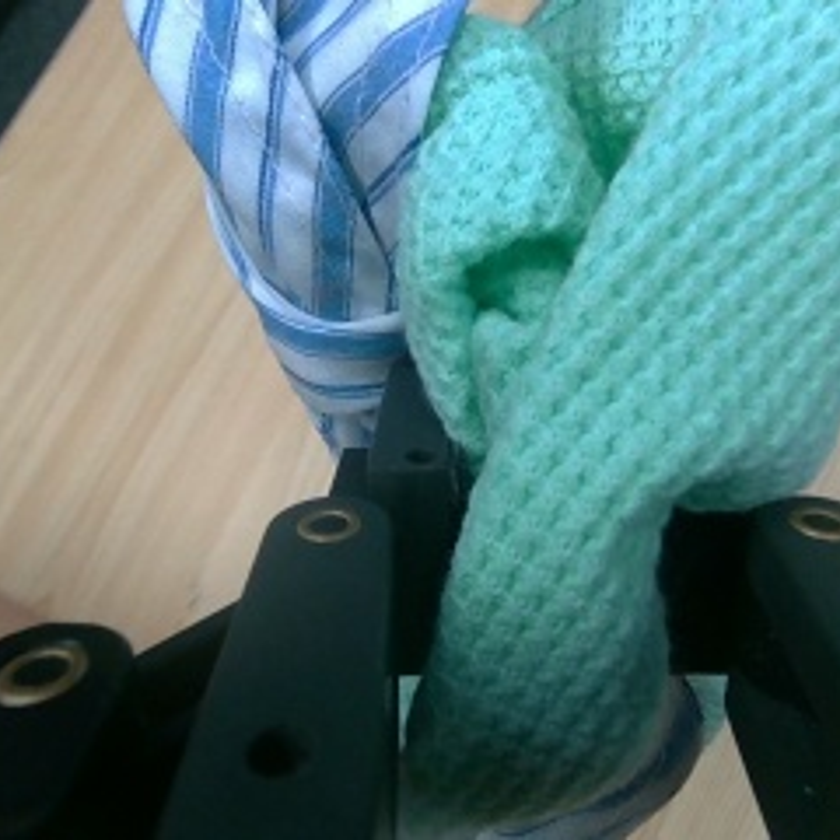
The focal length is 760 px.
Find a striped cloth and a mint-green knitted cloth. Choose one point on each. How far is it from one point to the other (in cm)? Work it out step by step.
Striped cloth: pixel (292, 78), depth ≈ 8.4 cm
Mint-green knitted cloth: pixel (705, 166), depth ≈ 6.7 cm
Offset in the image plane ≈ 4.4 cm
Depth offset = 8.4 − 6.7 = 1.7 cm
Distance = √(offset in the image plane² + depth offset²) = √(4.4² + 1.7²) = 4.7 cm
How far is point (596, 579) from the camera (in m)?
0.071
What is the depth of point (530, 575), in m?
0.072
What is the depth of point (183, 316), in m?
0.326
